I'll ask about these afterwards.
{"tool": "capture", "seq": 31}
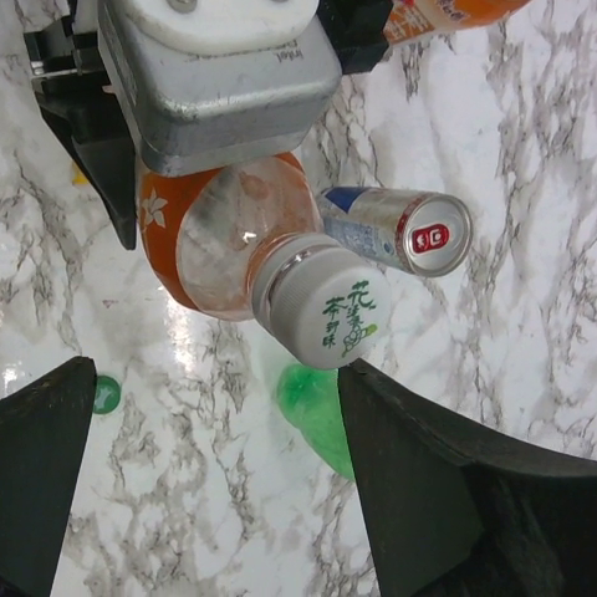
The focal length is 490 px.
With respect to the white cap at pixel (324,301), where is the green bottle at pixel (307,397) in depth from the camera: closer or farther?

farther

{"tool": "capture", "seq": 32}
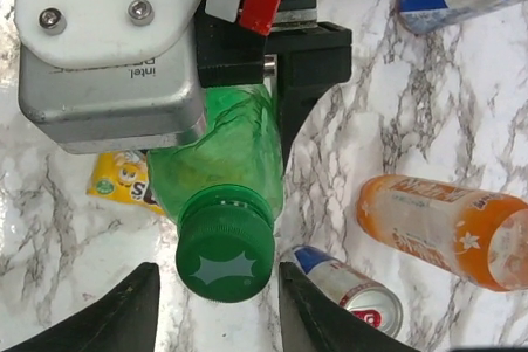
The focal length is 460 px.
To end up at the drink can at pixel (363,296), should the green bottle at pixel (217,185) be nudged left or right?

right

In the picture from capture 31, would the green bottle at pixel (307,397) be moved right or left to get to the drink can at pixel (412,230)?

right

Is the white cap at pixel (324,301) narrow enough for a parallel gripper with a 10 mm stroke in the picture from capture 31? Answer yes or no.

No

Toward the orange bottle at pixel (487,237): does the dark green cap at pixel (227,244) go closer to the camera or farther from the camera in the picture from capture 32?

farther

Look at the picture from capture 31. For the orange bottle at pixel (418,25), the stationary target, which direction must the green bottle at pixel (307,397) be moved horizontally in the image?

right

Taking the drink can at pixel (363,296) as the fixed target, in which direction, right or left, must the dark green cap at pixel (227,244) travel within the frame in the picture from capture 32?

right

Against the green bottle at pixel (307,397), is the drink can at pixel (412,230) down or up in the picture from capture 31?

up

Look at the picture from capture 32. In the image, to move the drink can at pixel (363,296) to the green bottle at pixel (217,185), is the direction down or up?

up

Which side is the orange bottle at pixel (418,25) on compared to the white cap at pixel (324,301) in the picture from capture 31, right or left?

right

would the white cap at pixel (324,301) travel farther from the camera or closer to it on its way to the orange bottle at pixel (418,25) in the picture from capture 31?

farther

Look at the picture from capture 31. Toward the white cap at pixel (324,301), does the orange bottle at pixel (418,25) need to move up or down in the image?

down

